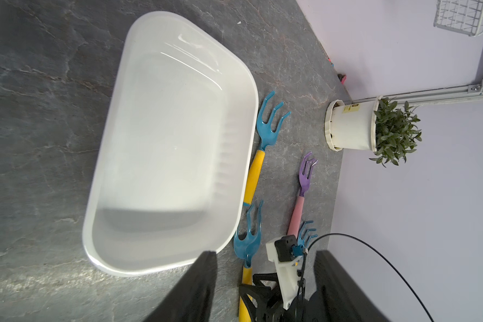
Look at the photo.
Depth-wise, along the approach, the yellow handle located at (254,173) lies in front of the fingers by 23cm.
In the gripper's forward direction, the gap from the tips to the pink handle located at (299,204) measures 30cm.
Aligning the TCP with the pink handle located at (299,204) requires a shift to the right.
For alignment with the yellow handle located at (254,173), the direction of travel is left.
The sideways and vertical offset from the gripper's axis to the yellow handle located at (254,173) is 2cm to the left and 9cm down.
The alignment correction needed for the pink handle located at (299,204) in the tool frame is 9cm to the right and 23cm down.
